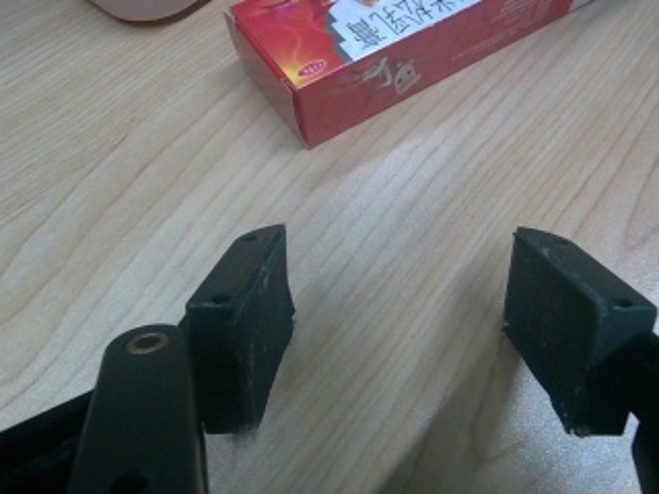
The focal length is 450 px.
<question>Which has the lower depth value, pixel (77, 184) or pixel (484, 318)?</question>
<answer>Pixel (484, 318)</answer>
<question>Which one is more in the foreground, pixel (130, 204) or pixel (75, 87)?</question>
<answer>Pixel (130, 204)</answer>
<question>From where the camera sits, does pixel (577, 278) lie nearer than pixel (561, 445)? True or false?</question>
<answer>True</answer>
